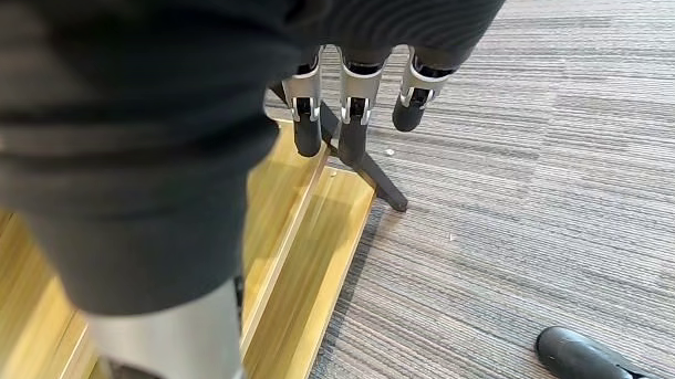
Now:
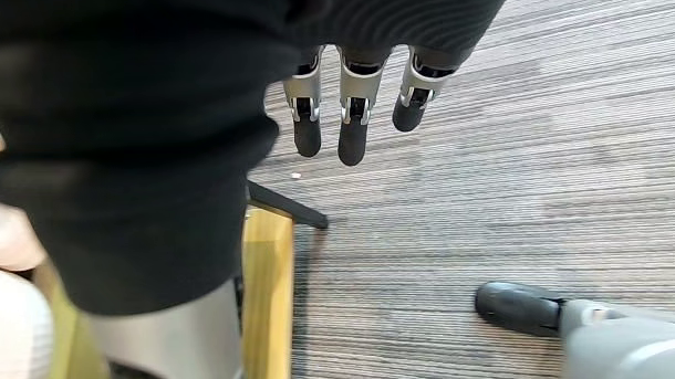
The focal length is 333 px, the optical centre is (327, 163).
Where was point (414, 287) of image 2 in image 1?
[474, 302]
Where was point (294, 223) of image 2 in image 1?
[375, 197]
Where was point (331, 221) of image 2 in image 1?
[410, 207]
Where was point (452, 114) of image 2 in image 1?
[588, 139]
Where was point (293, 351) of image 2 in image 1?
[334, 312]
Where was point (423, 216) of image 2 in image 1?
[512, 235]
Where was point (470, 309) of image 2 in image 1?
[528, 347]
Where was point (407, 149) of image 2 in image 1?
[520, 162]
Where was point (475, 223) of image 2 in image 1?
[569, 264]
